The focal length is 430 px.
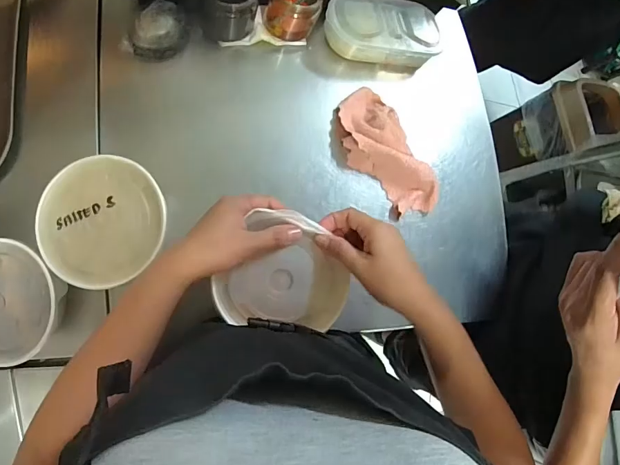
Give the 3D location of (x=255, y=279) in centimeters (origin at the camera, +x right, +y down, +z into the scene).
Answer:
(-5.4, 4.7, 41.5)

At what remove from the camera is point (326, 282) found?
42.9cm

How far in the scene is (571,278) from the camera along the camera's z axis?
0.31 metres

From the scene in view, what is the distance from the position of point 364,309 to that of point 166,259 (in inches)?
10.24

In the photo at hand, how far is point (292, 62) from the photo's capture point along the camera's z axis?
23.50 inches

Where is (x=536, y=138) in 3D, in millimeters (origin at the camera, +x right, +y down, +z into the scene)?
(773, -346, 1266)

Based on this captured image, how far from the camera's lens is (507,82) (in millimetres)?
1769

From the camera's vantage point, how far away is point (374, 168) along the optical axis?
0.55 m

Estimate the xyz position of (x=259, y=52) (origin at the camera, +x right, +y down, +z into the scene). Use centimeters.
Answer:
(-6.0, -26.5, 58.2)

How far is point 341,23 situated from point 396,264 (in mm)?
341

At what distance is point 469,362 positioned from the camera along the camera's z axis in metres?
0.35

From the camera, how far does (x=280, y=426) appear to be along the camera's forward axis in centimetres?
19.6

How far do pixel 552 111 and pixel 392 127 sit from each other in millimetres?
1010

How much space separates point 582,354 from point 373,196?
330 millimetres

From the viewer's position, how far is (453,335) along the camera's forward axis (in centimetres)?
35.7

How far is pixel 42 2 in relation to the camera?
1.556 feet
